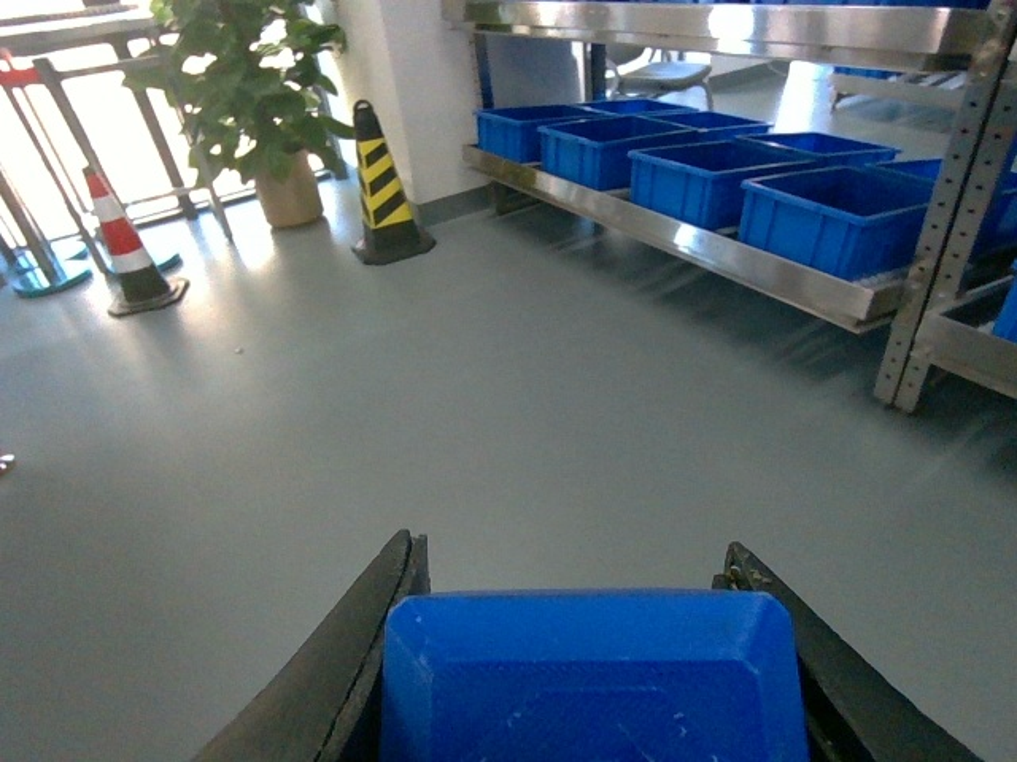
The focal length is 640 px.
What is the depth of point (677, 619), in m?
0.067
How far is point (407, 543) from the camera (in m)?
0.099
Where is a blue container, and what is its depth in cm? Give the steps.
Position in the image: (665, 675)
Edge pixels: (383, 676), (796, 676)
Size in the image = 796 - 383 = 413 px
Real size: about 4.1 cm
Distance = focal length * real size / size in the image = 640 * 4.1 / 413 = 6.4 cm
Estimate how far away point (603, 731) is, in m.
0.062
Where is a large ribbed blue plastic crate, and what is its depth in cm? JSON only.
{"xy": [690, 183], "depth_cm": 185.2}
